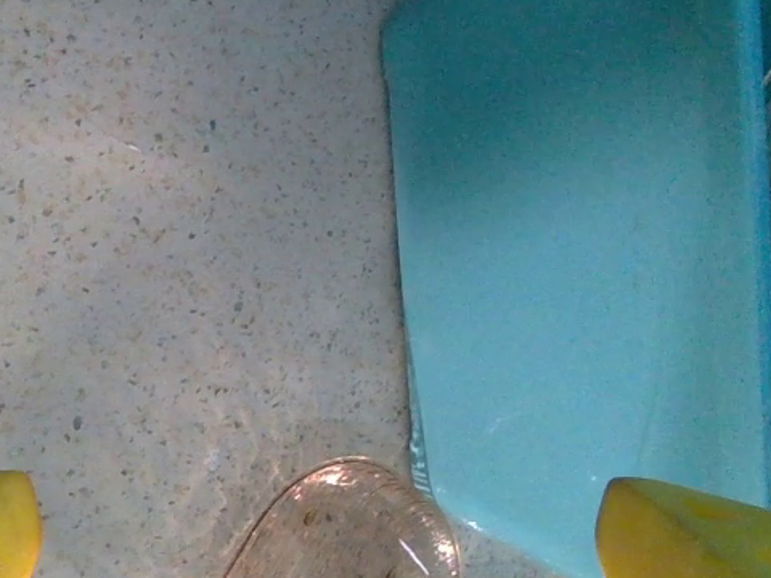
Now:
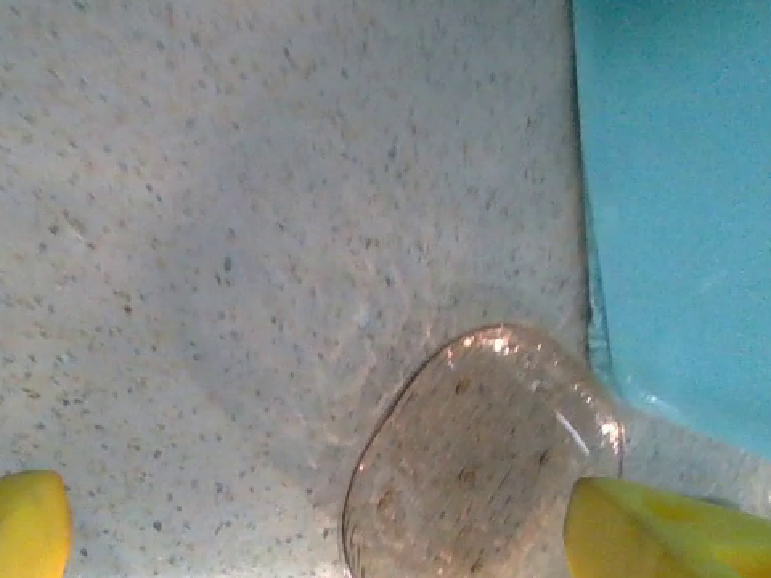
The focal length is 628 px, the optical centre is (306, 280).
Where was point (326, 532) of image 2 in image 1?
out of view
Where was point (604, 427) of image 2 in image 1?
[440, 545]
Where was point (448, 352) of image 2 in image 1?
[296, 486]
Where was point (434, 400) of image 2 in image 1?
[283, 533]
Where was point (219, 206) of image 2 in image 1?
[68, 367]
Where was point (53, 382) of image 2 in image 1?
out of view
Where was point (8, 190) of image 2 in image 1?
out of view
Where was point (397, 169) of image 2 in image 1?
[243, 320]
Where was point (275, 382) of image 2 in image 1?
[125, 534]
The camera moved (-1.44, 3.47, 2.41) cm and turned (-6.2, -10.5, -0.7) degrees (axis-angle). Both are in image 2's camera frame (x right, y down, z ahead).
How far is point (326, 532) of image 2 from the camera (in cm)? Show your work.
In image 1: out of view, so can't triangulate
Depth ≈ 26.9 cm
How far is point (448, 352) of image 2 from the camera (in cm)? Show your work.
In image 1: (296, 486)
Lens distortion: small
With the camera's turn undone = (296, 486) rotated by (6.2, 10.5, 0.7) degrees = (409, 416)
Disparity in y = 416 − 352 = 64 px
Pixels from centre = 416 − 280 = 136 px
Depth = (focal length × move down − pixels from centre × move ahead) / disparity = (628 × 3.47 − 136 × 2.41) / 64 = (2179.16 − 327.76) / 64 = 1851.4 / 64 = 28.9 cm
